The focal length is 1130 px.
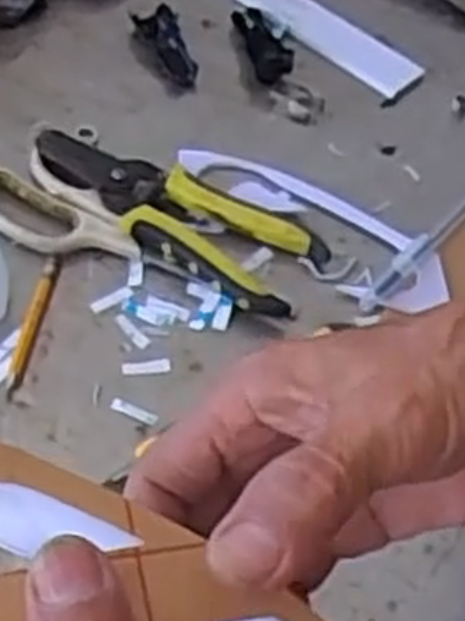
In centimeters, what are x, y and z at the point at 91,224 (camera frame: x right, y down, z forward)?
(-7.8, -4.7, 62.2)

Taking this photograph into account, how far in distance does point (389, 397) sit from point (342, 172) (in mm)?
393

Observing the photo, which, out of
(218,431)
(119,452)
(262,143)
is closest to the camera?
(218,431)

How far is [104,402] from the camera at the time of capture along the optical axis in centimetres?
56.9

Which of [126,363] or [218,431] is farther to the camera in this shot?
[126,363]

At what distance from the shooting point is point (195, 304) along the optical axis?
612 mm

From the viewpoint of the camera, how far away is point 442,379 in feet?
0.992

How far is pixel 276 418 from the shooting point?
1.057ft

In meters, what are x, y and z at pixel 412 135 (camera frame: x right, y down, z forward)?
(0.107, -0.105, 0.699)

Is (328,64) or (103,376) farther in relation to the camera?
(328,64)

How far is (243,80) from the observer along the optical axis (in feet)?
2.308

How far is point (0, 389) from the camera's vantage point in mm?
567

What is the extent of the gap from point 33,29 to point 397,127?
0.234 m

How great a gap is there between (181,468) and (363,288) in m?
0.311

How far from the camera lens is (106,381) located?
0.576 m

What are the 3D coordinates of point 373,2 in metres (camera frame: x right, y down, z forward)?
(0.090, -0.199, 0.759)

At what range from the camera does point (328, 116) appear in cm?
69.8

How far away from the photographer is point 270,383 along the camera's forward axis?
324mm

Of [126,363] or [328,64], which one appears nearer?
[126,363]

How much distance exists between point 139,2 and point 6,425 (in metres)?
0.313

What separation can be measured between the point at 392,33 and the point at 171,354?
11.13 inches

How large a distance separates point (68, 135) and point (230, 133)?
9.7 centimetres

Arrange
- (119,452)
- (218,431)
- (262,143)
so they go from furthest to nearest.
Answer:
1. (262,143)
2. (119,452)
3. (218,431)
